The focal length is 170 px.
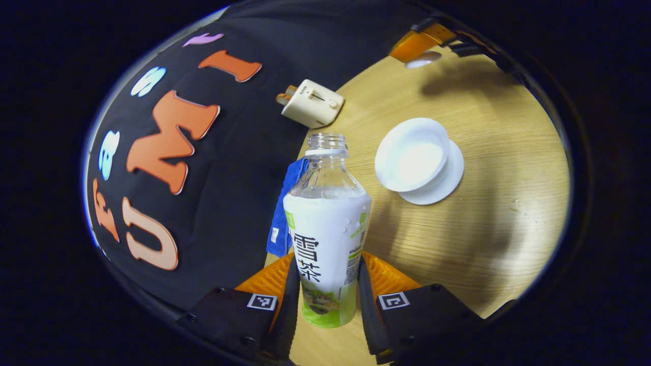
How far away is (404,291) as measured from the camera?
69mm

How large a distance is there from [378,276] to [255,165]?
60.4 cm

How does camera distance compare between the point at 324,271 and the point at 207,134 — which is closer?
the point at 324,271

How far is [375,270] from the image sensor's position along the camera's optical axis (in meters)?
0.100

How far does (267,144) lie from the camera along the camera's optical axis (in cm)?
60.5

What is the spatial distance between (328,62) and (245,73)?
15.40 inches

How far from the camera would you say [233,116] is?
1.666 feet

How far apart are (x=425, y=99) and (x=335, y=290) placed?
0.970 feet

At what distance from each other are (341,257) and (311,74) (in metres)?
0.781

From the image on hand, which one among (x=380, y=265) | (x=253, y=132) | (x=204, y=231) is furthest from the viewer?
(x=253, y=132)

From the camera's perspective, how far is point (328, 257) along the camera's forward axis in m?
0.088

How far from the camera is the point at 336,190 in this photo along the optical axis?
0.286 feet

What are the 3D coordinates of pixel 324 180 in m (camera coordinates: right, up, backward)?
(0.000, 0.003, -0.092)

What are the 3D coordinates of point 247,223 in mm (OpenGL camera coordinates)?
(-291, -165, -551)

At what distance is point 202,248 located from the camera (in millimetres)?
443

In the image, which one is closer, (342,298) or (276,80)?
(342,298)

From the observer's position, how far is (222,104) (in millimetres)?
468

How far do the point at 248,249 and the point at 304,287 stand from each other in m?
0.564

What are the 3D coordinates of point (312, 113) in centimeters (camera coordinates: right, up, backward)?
(-3.7, 24.5, -44.5)

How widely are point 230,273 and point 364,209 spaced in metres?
0.699

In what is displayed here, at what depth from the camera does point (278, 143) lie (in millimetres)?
627

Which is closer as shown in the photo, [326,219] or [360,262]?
[326,219]

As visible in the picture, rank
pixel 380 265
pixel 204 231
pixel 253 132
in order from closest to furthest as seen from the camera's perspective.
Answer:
pixel 380 265, pixel 204 231, pixel 253 132
